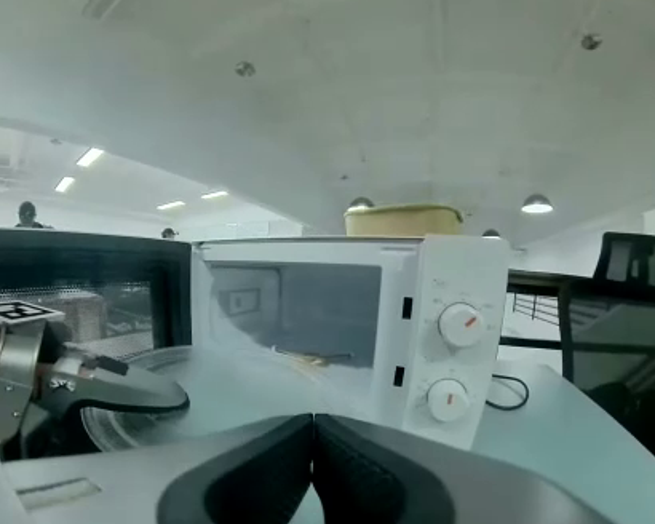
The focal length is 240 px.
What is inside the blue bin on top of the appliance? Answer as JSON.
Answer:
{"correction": "The bin on top is yellowish-tan, not blue.", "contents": "not visible from this angle"}
Which is further into the scene, the microwave at (448, 328) or point (293, 72)? Reply in plain English.
Answer:
It's point (293, 72).
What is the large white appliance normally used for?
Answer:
It is a microwave, normally used for heating or cooking food.
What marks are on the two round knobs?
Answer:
Each white knob has a small reddish-orange line on it.
How far is the microwave at (448, 328) to point (219, 136)? Reply in plain English.
Answer:
Straight line: 354 cm.
